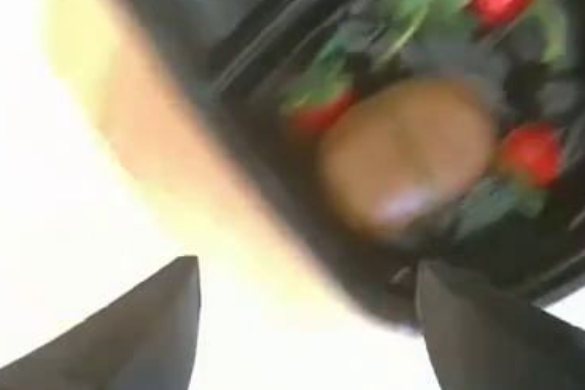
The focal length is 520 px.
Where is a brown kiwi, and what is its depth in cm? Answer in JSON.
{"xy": [404, 161], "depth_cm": 18.2}
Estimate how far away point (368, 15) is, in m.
0.18
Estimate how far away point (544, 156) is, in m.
0.20
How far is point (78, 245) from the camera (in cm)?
24.1
